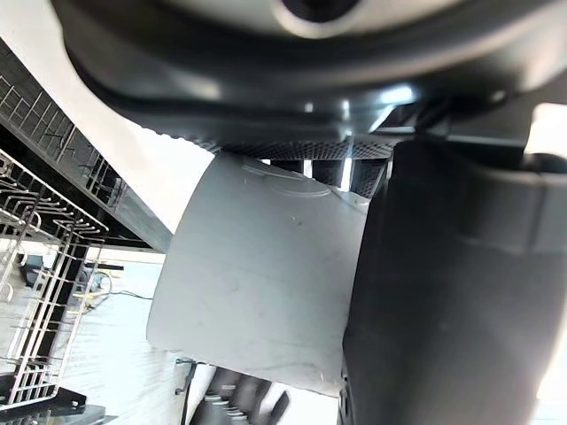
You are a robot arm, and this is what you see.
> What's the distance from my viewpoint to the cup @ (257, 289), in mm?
61
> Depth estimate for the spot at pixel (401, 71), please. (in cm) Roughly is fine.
5
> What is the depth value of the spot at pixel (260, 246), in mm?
63
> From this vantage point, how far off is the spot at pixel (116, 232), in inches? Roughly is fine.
22
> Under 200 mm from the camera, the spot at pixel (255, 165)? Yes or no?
Yes.
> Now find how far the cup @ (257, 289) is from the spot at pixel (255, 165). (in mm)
32
